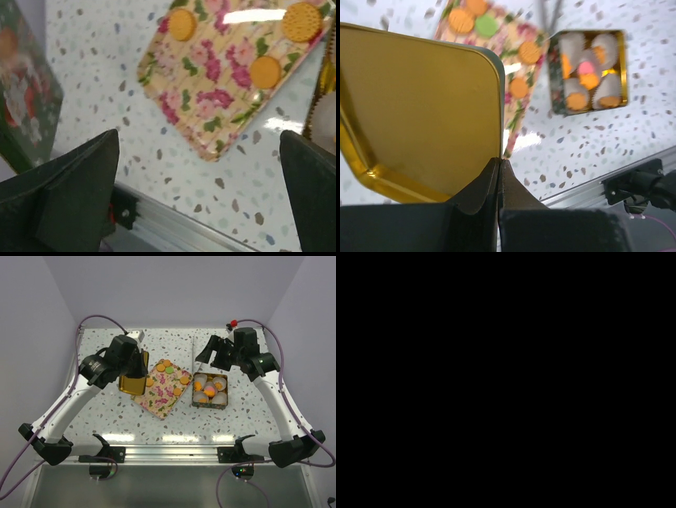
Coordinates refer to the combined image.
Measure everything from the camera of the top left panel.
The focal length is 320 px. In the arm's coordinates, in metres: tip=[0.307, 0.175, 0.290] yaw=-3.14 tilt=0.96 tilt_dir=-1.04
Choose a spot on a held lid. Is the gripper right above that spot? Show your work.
Held lid: at (2, 85)
Spot straight below the gripper: (333, 96)
Error right in the picture ≈ -0.238 m
Error up in the picture ≈ 0.015 m
Picture right, in the arm's axes = (cos(yaw), sin(yaw)) = (cos(-3.14), sin(-3.14)) = (-1.000, -0.002)
Picture up, in the arm's axes = (-sin(yaw), cos(yaw)) = (0.002, -1.000)
Move = error right × picture right + error up × picture up = -0.238 × (-1.000, -0.002) + 0.015 × (0.002, -1.000) = (0.238, -0.015) m
Target = tip + move = (0.307, 0.175) + (0.238, -0.015) = (0.545, 0.160) m
Distance to move = √(0.238² + (-0.015)²) = 0.238 m
Lined up (within 0.02 m)? 0.238 ≥ 0.02, so no
